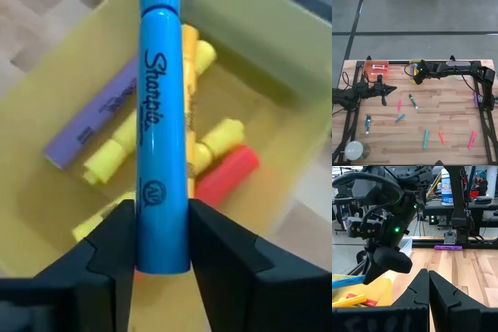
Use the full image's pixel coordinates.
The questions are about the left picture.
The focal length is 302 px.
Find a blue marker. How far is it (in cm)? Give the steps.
Pixel: (162, 138)
Opposite edges: (136, 137), (185, 136)
Span in pixels = √((185 − 136)² + (137 − 136)²) = 49 px
Real span ≈ 1.7 cm
Distance from the camera = focal length × real span / span in pixels = 302 × 1.7 / 49 = 10.5 cm
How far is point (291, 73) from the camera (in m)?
0.182
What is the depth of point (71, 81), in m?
0.210
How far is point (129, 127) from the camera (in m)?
0.184
